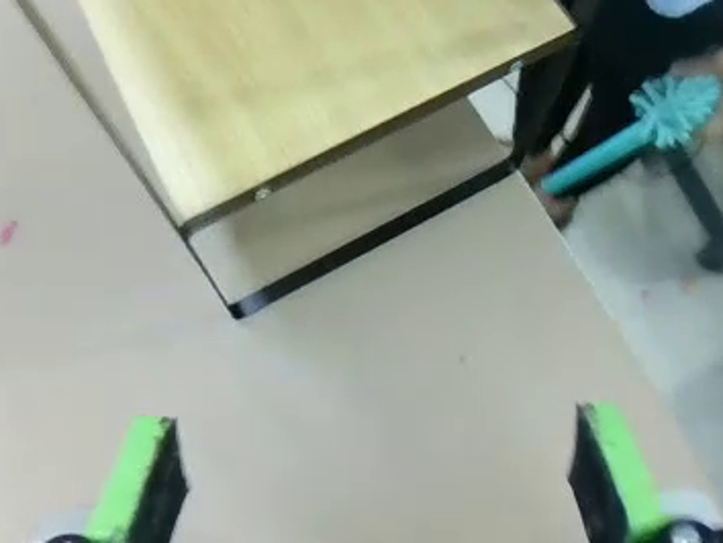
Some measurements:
sensor-to-spot at (425, 162) distance (cm) ... 47.4
the spot at (401, 354) distance from viewpoint (cm) ... 43.9
distance the spot at (425, 162) to the spot at (19, 505) (cm) ... 34.0
the spot at (434, 527) distance from the spot at (401, 354) (cm) ... 10.5
